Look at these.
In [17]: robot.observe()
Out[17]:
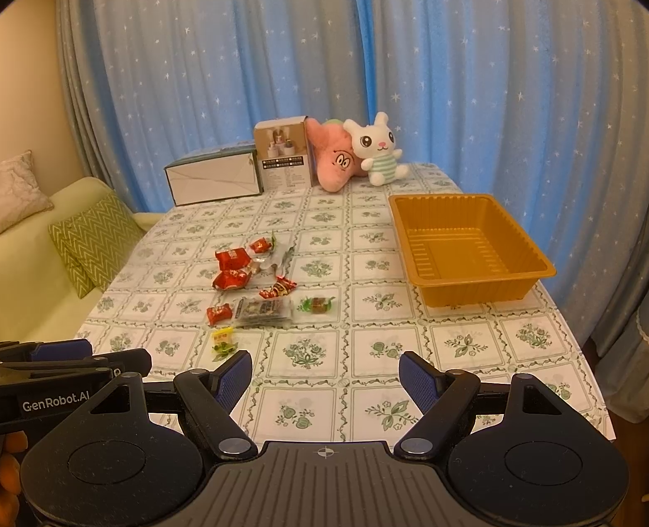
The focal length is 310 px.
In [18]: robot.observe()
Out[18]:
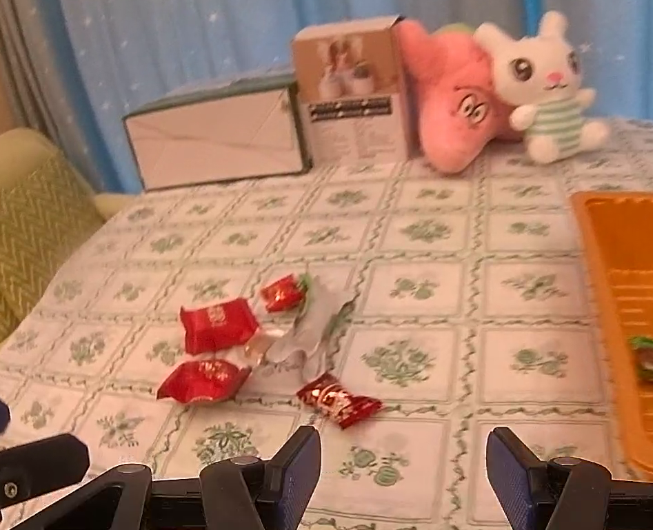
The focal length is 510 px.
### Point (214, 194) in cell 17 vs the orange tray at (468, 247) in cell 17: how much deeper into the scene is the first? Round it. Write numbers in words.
twenty-nine centimetres

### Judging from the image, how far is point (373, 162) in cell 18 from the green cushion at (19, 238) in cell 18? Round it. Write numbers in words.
ninety-seven centimetres

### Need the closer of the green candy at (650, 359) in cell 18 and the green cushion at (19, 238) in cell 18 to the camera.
the green candy

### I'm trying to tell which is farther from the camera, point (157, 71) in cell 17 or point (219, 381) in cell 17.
point (157, 71) in cell 17

